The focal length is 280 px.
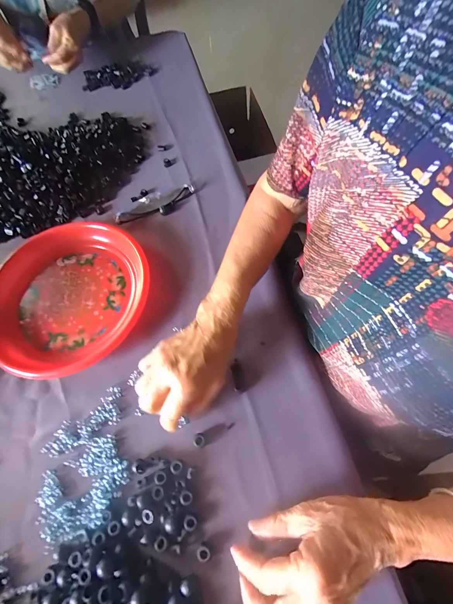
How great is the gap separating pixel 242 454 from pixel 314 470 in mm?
76

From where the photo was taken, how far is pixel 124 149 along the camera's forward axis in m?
0.511

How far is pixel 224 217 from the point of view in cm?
46.3

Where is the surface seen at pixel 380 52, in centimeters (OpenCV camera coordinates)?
(9.5, -15.5, 17.2)

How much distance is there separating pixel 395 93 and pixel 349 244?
3.83 inches

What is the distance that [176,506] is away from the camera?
0.277 metres

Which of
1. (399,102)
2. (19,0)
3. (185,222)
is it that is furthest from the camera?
(19,0)

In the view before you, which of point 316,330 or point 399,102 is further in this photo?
point 316,330

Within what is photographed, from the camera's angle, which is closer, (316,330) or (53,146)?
(316,330)

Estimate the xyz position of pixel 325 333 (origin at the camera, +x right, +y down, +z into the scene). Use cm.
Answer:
(11.4, 3.7, 32.0)

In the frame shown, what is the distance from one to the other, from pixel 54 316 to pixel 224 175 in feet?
1.164

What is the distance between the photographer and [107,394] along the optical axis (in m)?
0.335

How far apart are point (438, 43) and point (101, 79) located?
0.736m

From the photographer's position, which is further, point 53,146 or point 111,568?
point 53,146

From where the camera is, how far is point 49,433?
319mm

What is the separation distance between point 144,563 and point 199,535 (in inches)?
2.13

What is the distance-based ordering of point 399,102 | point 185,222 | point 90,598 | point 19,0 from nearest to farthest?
1. point 399,102
2. point 90,598
3. point 185,222
4. point 19,0

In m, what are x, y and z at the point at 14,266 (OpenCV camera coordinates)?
(-0.310, -0.053, 0.407)

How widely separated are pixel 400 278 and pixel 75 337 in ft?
1.217

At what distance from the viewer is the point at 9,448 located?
0.317m

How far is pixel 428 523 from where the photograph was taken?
0.224 metres

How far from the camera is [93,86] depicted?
0.645 metres

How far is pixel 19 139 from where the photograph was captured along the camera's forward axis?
449 mm
